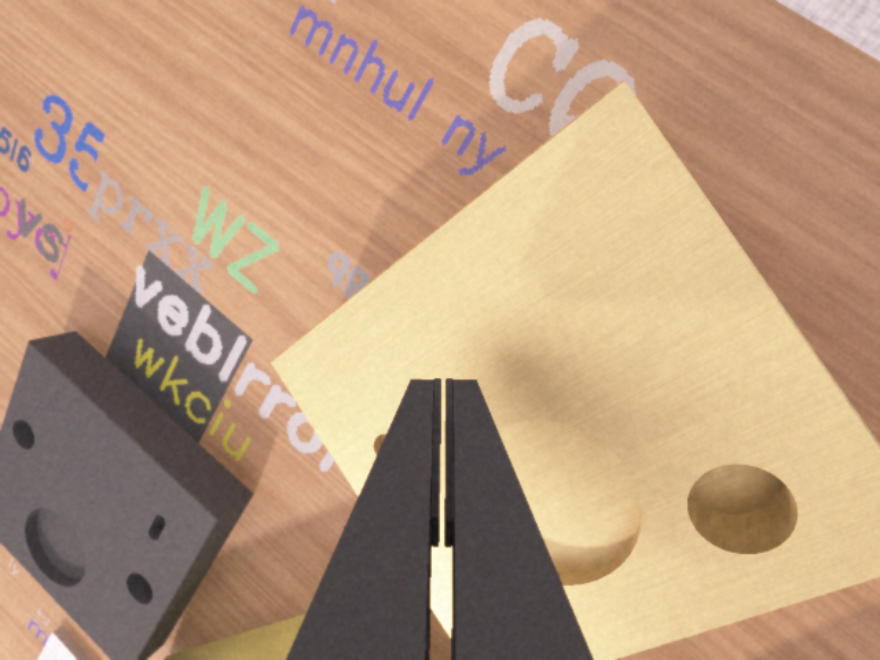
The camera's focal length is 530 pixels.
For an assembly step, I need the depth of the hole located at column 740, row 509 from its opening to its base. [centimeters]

1.8

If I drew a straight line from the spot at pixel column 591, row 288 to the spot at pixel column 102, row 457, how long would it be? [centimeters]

20.6

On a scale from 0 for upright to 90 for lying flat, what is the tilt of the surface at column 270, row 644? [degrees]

0

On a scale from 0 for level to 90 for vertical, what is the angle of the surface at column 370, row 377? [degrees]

0

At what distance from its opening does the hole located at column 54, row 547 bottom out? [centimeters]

0.5

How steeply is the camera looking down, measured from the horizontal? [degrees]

66

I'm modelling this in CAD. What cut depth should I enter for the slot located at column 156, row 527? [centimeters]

0.7

